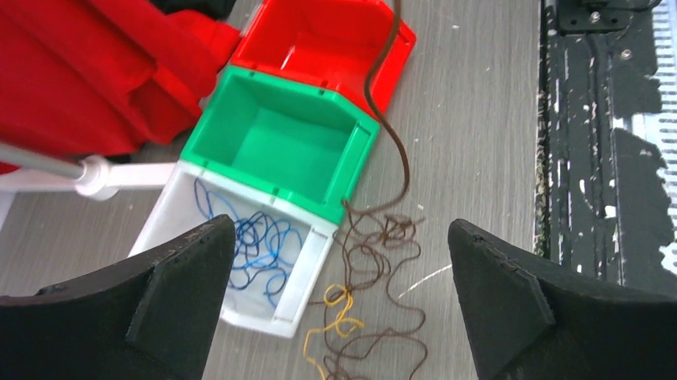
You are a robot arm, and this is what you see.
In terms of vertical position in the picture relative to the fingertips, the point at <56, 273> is further down.
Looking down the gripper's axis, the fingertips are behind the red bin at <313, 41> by 373 mm.
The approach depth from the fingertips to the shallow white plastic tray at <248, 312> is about 43 mm.
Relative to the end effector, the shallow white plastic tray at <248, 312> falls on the left.
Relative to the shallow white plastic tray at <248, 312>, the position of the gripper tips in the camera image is higher.
